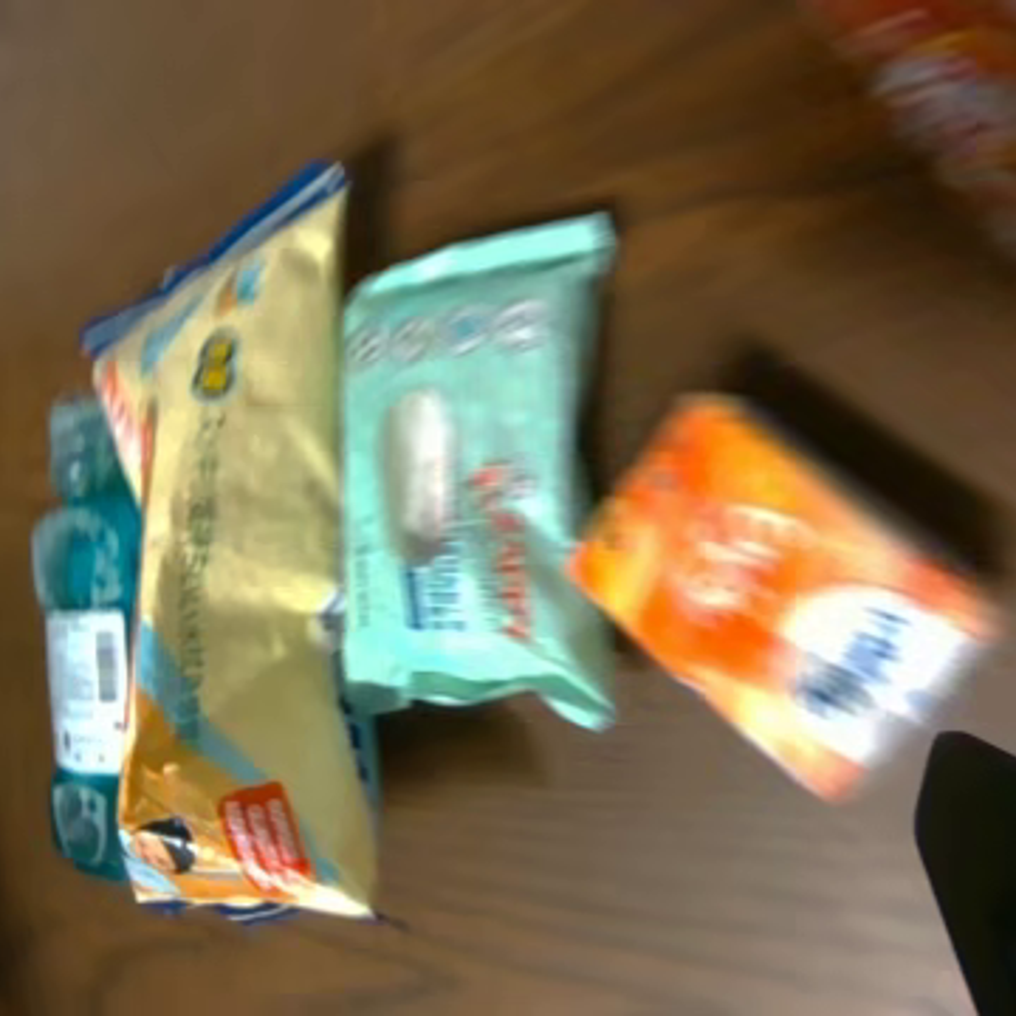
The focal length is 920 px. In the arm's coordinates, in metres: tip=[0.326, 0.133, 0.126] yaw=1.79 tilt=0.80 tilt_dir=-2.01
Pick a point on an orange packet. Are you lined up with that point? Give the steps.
Orange packet: at (769, 582)
Where the gripper would land if lowered straight down: (779, 697)
Gap right in the image ≈ -0.001 m
Gap up in the image ≈ 0.022 m
Image right, in the arm's axes = (cos(yaw), sin(yaw)) = (cos(1.79), sin(1.79)) = (-0.217, 0.976)
Image up, in the arm's axes = (-sin(yaw), cos(yaw)) = (-0.976, -0.217)
Move = gap right × image right + gap up × image up = -0.001 × (-0.217, 0.976) + 0.022 × (-0.976, -0.217) = (-0.021, -0.006) m
Goal = tip + move = (0.326, 0.133) + (-0.021, -0.006) = (0.305, 0.127) m
Distance to move = √((-0.021)² + (-0.006)²) = 0.022 m
Lined up (within 0.02 m)? 0.022 ≥ 0.02, so no
